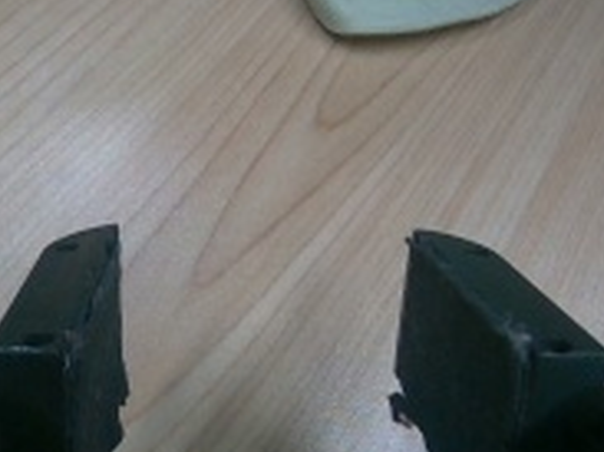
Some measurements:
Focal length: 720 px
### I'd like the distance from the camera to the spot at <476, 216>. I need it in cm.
16.0 centimeters.

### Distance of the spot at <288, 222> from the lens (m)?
0.147 meters.

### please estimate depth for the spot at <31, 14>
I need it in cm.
16.2 centimeters.

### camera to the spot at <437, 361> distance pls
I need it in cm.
9.3 centimeters.

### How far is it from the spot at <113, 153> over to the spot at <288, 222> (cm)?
3.9 centimeters.

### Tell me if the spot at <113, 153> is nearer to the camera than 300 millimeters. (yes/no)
Yes.

